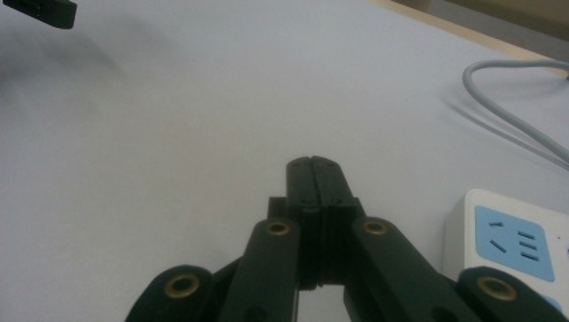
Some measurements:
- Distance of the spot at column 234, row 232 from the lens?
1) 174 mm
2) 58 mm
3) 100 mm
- 1
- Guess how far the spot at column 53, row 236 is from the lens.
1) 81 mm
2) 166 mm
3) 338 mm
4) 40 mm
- 2
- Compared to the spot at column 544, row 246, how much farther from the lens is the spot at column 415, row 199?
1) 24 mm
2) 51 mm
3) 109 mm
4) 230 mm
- 2
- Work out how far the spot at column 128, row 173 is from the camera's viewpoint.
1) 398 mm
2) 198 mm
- 2
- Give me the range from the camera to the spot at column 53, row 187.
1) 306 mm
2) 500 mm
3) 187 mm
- 3
